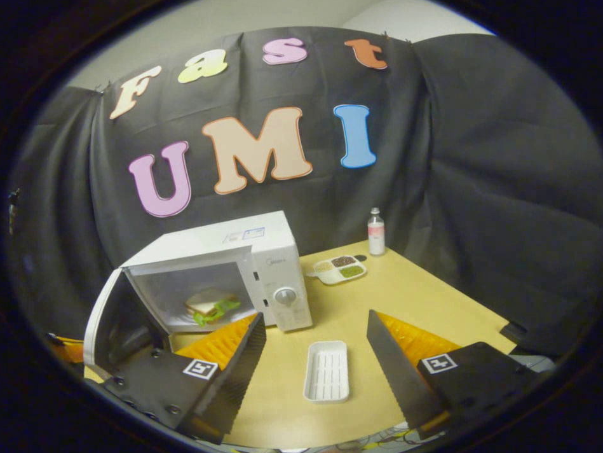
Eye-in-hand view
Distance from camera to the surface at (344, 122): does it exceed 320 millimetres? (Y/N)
Y.
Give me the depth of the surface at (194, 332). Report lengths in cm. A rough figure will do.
Looks like 42 centimetres.
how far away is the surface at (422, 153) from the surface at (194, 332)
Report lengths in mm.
Somewhere around 1160 millimetres.
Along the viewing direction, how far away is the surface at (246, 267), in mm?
Looks like 374 millimetres.
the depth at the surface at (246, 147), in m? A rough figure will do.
Depth: 0.64 metres.
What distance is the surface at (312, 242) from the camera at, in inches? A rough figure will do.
32 inches or so.
